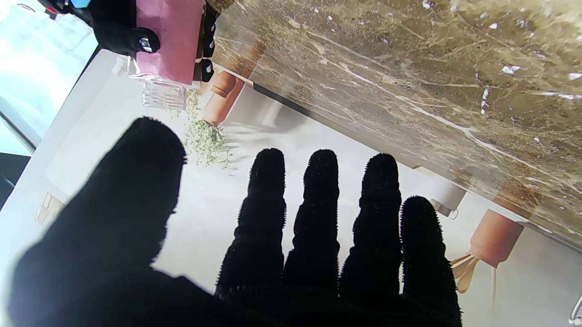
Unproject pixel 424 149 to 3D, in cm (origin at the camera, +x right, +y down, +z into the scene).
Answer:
(19.1, -2.7, 36.5)

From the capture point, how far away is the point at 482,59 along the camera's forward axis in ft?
0.49

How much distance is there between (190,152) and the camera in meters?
0.76

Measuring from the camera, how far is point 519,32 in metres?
0.12

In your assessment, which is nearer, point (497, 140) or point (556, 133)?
point (556, 133)

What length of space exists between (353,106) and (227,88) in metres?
0.50

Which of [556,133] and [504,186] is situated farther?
[504,186]

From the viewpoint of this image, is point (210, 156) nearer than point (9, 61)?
Yes

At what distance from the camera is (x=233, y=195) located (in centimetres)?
70.5

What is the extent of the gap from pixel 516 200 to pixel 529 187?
8.8 cm

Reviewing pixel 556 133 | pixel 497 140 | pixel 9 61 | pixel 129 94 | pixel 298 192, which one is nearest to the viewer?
pixel 556 133

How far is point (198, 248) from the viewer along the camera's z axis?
0.70 metres

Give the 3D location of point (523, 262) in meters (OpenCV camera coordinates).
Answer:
(0.465, 0.194, 0.498)

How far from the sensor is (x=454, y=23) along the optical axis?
0.450ft

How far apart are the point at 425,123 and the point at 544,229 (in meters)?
0.37

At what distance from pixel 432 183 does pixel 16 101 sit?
2.79m

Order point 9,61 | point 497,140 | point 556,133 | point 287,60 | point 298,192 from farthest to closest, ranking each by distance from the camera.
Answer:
point 9,61, point 298,192, point 287,60, point 497,140, point 556,133

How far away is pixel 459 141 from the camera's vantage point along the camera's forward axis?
0.905 ft

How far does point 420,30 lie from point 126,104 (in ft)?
3.01

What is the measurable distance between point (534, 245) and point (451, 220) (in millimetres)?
155

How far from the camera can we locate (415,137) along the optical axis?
340mm

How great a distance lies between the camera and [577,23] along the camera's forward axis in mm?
102

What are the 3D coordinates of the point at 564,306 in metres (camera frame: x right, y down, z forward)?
(0.522, 0.270, 0.466)
